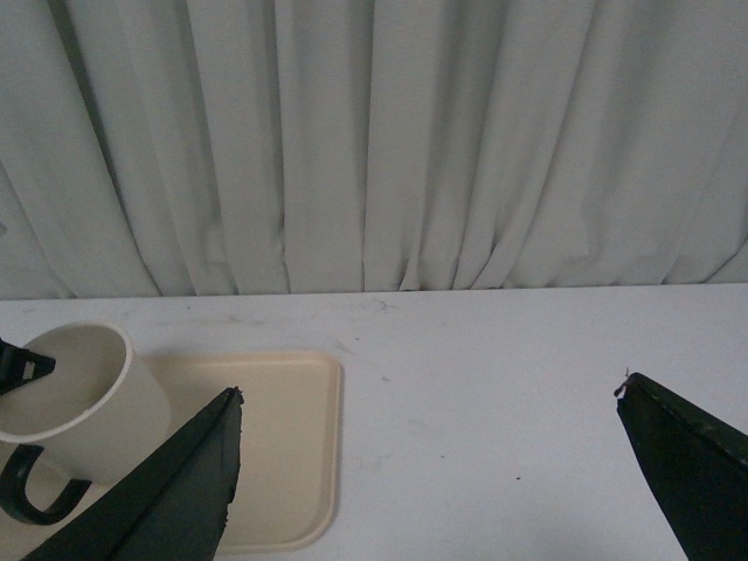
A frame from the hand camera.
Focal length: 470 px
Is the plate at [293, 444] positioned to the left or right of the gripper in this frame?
left
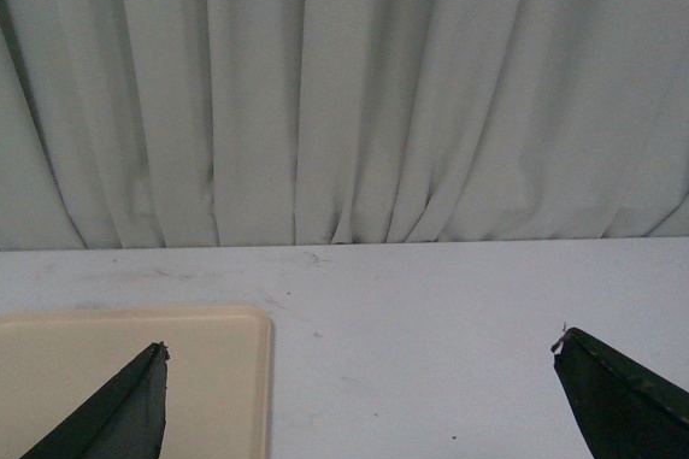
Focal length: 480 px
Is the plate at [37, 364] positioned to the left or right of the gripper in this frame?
left
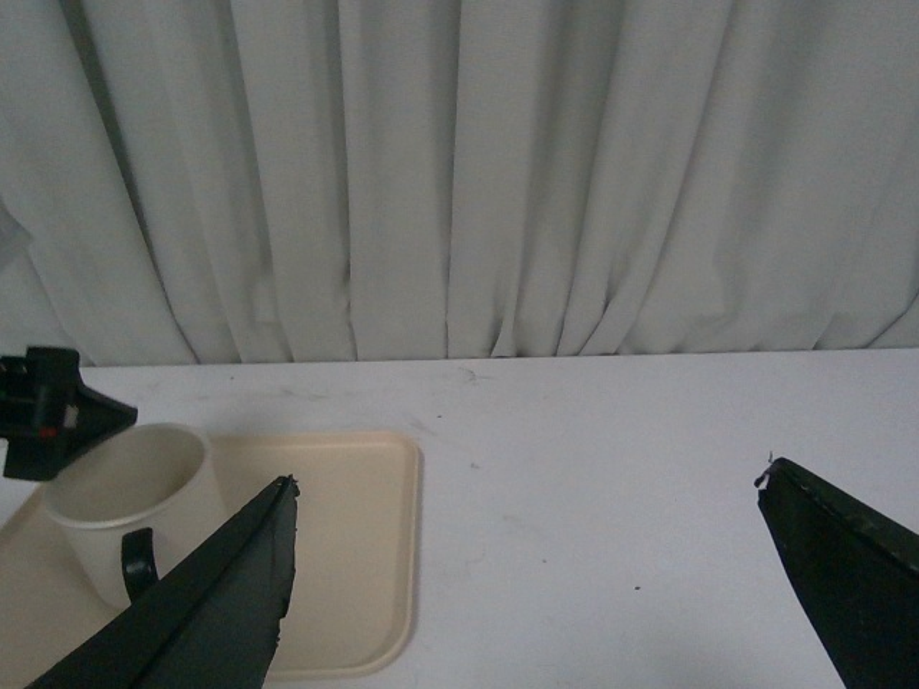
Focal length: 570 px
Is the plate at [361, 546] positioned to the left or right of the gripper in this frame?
left
